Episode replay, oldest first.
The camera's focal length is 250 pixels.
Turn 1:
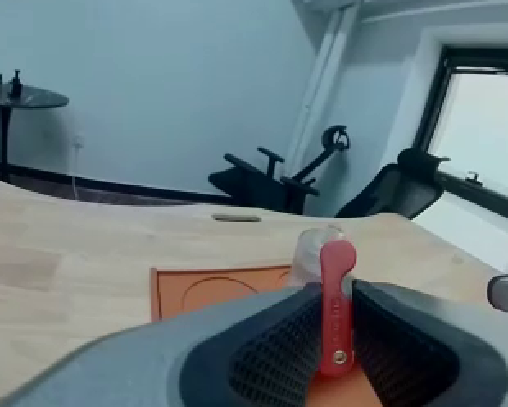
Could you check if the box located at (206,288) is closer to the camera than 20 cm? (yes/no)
No.
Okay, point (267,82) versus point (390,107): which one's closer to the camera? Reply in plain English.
In the comparison between point (267,82) and point (390,107), the closer to the camera is point (390,107).
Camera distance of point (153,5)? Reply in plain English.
From the lens, point (153,5) is about 145 cm away.
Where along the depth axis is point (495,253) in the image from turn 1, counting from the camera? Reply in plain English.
From the lens, point (495,253) in the image from turn 1 is about 92 cm away.
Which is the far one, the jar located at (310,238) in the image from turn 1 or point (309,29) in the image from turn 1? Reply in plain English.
Ranking the jar located at (310,238) in the image from turn 1 and point (309,29) in the image from turn 1 by depth, the farther comes out as point (309,29) in the image from turn 1.
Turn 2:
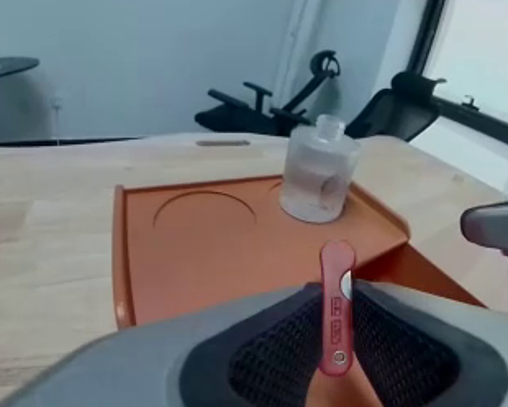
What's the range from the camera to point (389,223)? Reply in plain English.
By my estimate, point (389,223) is 23 cm from the camera.
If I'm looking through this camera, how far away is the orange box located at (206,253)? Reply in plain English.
The orange box located at (206,253) appears at a camera distance of 18 cm.
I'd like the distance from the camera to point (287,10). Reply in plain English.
In camera coordinates, point (287,10) has a depth of 164 cm.
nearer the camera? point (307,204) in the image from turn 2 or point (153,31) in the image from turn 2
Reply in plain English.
Depth-wise, of point (307,204) in the image from turn 2 and point (153,31) in the image from turn 2, the nearer is point (307,204) in the image from turn 2.
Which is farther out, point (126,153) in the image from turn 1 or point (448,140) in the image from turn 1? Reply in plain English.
Checking point (126,153) in the image from turn 1 against point (448,140) in the image from turn 1, the farther from the camera turns out to be point (126,153) in the image from turn 1.
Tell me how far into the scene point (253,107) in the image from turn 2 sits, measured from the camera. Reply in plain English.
The depth at point (253,107) in the image from turn 2 is 208 cm.
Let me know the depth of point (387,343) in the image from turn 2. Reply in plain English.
Point (387,343) in the image from turn 2 lies at roughly 8 cm from the camera.
